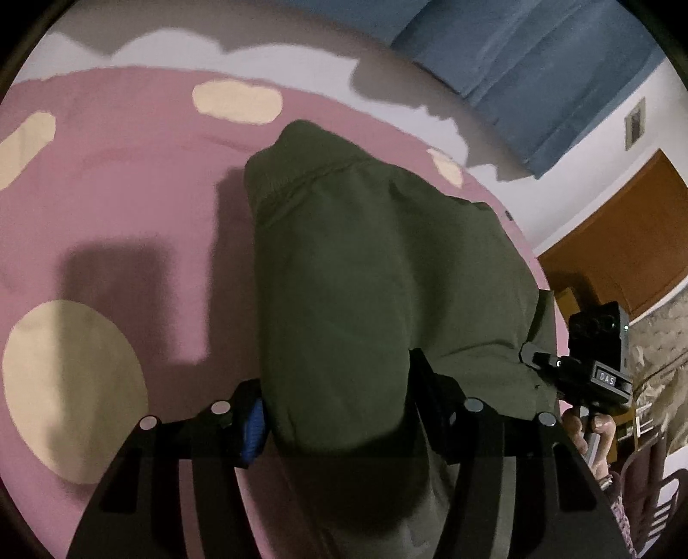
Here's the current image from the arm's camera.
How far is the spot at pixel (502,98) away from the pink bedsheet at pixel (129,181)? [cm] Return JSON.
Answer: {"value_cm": 80.5}
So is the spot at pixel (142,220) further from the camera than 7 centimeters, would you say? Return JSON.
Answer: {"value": true}
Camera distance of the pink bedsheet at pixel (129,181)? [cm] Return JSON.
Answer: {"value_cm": 12.1}
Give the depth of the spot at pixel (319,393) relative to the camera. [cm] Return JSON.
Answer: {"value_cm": 7.9}
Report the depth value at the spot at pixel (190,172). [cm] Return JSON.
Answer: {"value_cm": 15.1}
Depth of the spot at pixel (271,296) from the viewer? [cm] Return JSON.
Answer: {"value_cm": 9.5}
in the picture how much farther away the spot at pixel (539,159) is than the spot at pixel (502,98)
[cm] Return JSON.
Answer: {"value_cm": 19.0}
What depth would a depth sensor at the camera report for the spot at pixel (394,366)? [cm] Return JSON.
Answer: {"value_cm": 9.0}
